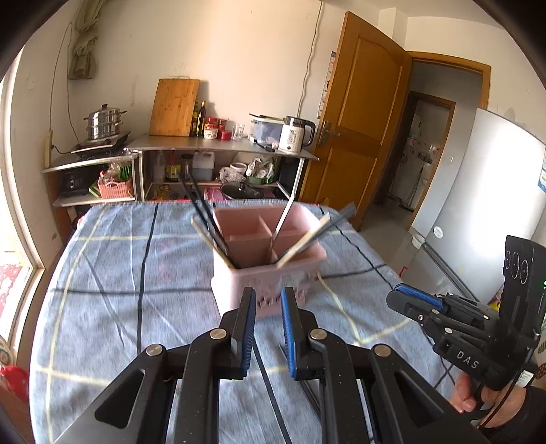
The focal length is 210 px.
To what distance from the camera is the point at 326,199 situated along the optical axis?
5.564ft

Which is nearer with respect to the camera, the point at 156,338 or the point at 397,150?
the point at 156,338

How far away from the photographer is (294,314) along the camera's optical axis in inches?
3.63

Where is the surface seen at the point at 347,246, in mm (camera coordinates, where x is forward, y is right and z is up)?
(524, 200, -20)

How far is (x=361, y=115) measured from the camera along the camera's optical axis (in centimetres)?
129.5

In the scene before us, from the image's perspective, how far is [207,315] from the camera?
0.966 feet

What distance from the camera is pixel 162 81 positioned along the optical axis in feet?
3.341

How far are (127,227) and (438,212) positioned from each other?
9.864 feet

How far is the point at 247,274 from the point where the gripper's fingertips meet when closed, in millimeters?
115

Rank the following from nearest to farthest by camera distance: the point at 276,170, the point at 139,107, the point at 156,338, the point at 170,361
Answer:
1. the point at 170,361
2. the point at 156,338
3. the point at 139,107
4. the point at 276,170

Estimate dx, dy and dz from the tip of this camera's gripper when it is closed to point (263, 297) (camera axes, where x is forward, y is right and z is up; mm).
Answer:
(163, -9, -49)

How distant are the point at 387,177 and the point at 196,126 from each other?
286.3 centimetres

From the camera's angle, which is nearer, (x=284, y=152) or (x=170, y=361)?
(x=170, y=361)

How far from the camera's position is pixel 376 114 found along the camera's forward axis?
1.314m

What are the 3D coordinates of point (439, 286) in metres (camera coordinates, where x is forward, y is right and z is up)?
(0.747, 0.810, -0.225)

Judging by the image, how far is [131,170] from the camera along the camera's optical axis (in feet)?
3.303

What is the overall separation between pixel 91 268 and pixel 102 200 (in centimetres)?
101.7

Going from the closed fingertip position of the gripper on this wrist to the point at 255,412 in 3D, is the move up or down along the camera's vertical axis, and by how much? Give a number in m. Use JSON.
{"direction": "down", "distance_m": 0.174}

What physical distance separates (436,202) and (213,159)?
2.656 m

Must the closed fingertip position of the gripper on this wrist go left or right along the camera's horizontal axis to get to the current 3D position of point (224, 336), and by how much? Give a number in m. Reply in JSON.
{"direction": "left", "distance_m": 0.019}

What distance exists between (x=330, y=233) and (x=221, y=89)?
1369mm

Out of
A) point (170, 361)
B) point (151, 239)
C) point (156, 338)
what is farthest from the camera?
point (151, 239)

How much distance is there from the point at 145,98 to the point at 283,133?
1059mm

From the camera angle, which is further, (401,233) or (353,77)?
(401,233)

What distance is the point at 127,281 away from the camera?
297 millimetres

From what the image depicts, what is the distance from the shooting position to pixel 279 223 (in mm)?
290

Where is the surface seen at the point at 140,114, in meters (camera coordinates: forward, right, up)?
(1.117, -0.954, 0.909)
